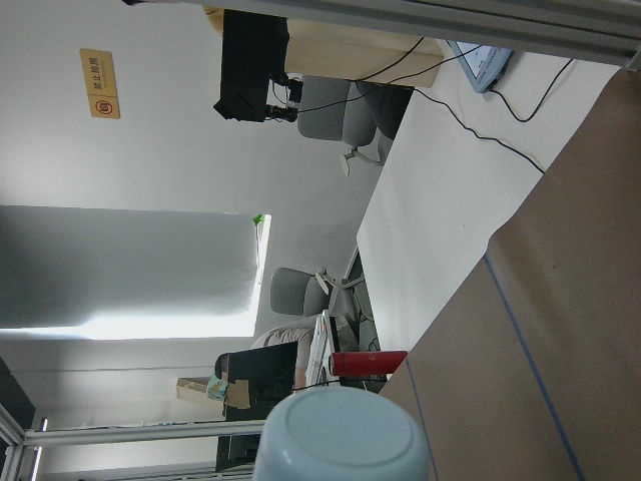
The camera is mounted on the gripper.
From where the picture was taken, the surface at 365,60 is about 1.15m away.
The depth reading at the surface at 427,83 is 1.22m.
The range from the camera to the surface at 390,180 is 1.49m.
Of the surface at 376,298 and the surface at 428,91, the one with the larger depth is the surface at 376,298.
